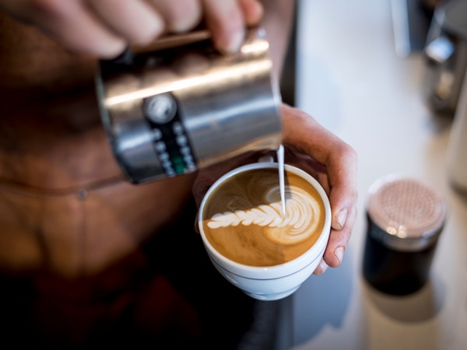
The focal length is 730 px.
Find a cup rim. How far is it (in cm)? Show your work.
Position in the image: (283, 266)
Endpoints: (207, 250), (330, 208)
Apparent size = sqrt((330 - 207)**2 + (250 - 208)**2) = 130 px
True size ~ 9.2 cm
Distance = focal length * true size / apparent size = 730 * 9.2 / 130 = 51.7 cm
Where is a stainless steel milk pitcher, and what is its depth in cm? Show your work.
Position in the image: (188, 104)
Endpoints: (103, 121), (277, 87)
Apparent size = sqrt((277 - 103)**2 + (121 - 87)**2) = 177 px
True size ~ 11.3 cm
Distance = focal length * true size / apparent size = 730 * 11.3 / 177 = 46.6 cm
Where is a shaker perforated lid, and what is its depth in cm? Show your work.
Position in the image: (405, 212)
Endpoints: (370, 187), (437, 236)
Apparent size = sqrt((437 - 370)**2 + (236 - 187)**2) = 83 px
True size ~ 6.7 cm
Distance = focal length * true size / apparent size = 730 * 6.7 / 83 = 58.9 cm
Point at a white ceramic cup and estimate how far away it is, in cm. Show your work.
Position in the image: (276, 273)
Endpoints: (261, 299), (286, 166)
Apparent size = sqrt((286 - 261)**2 + (299 - 166)**2) = 135 px
True size ~ 9.8 cm
Distance = focal length * true size / apparent size = 730 * 9.8 / 135 = 53.0 cm
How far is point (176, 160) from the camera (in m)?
0.467
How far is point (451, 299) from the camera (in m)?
0.632
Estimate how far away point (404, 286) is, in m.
0.629
